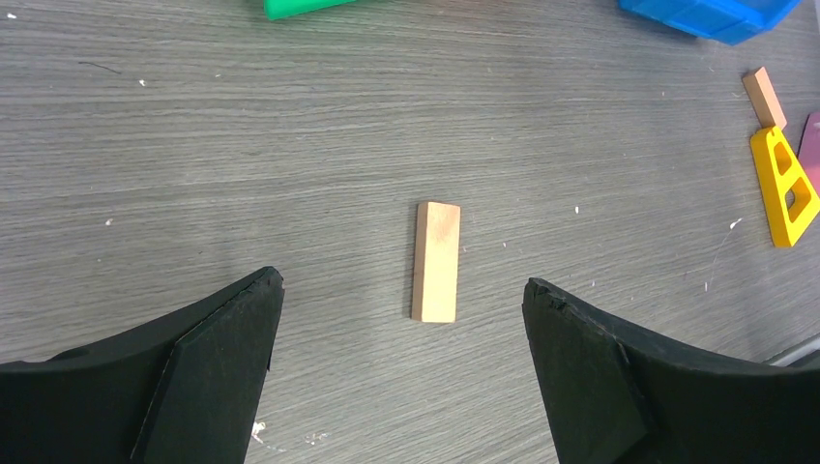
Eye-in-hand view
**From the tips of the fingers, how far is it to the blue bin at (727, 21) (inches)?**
16.8 inches

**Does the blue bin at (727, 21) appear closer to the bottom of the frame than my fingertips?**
no

